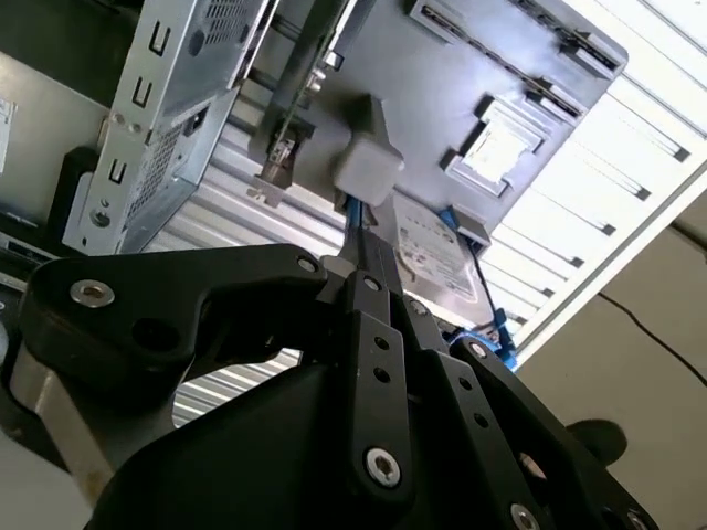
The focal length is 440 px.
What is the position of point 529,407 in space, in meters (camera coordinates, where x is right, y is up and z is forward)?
(0.040, -0.033, 0.099)

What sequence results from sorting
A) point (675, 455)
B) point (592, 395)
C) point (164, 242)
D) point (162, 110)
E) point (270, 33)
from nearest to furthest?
point (162, 110), point (270, 33), point (164, 242), point (592, 395), point (675, 455)

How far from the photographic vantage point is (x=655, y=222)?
0.39 meters

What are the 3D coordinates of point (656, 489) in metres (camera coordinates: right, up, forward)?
(1.369, -1.016, 1.947)

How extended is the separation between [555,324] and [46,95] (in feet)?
1.47

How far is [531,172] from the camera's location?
35.4 cm

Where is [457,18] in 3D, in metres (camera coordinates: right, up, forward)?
(0.071, 0.166, 0.292)

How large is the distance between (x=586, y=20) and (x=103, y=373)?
35.8 cm

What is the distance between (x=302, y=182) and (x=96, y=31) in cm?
17.2

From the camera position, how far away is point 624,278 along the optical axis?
1330mm

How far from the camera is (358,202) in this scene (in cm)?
30.9

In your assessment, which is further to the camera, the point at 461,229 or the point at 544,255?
the point at 544,255

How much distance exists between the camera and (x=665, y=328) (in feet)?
4.70

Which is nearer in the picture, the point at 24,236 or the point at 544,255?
the point at 24,236

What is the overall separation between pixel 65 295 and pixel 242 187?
31.7cm

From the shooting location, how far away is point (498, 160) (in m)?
0.34

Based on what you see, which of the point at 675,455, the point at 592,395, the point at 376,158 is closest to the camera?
the point at 376,158

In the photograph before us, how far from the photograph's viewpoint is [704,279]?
133.1 cm

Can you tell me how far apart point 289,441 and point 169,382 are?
0.02m

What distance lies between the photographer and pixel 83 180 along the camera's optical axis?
0.19 meters

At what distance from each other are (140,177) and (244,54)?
119 mm

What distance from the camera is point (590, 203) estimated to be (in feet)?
1.24

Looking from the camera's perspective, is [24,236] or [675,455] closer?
[24,236]
